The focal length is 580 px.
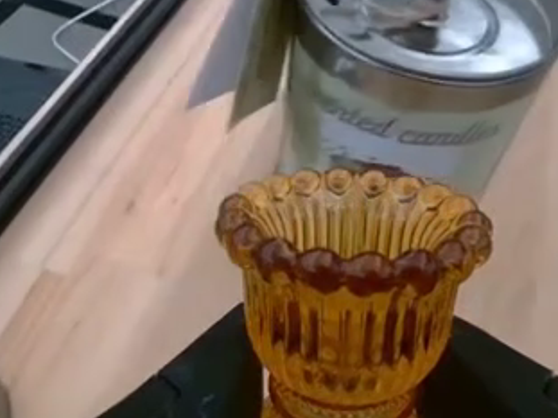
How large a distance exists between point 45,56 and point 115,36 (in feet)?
4.67

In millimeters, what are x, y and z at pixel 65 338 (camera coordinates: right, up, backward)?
(-125, -76, -337)

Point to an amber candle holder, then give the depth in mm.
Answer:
(350, 336), 72 mm

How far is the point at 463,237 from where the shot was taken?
0.08 m

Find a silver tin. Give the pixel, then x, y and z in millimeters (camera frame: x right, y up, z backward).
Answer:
[426,51], at (38, 40, -149)

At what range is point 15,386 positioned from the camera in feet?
1.05

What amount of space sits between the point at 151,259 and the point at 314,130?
228mm

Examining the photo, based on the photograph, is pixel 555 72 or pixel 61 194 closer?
pixel 555 72

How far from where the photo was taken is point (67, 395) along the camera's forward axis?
0.32 meters

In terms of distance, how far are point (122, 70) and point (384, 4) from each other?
0.36 metres

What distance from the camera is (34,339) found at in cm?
33.5

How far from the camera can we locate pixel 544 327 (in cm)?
20.0

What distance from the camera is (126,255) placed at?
374mm

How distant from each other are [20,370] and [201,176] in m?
0.17

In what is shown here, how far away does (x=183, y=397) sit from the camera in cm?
6.9

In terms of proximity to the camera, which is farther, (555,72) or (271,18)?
(555,72)

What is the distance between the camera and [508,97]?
0.15m

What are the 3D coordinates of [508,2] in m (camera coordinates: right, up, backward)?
(0.066, 0.059, -0.168)

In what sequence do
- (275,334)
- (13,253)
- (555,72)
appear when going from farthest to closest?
(13,253) > (555,72) > (275,334)
